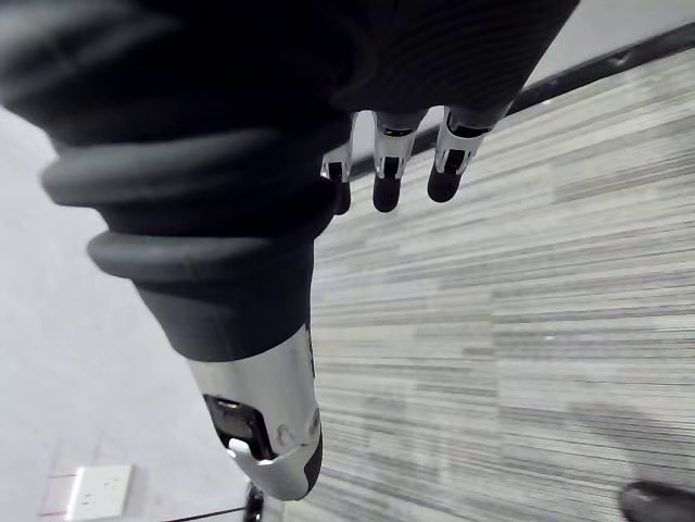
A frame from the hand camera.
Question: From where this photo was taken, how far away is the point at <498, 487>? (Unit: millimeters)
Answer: about 507mm

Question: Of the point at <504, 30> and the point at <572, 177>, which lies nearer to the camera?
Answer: the point at <504, 30>

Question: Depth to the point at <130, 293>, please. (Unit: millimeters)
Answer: about 652mm

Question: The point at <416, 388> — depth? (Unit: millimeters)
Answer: about 648mm

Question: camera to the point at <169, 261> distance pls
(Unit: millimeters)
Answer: about 50mm

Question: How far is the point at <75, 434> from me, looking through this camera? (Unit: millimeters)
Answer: about 551mm

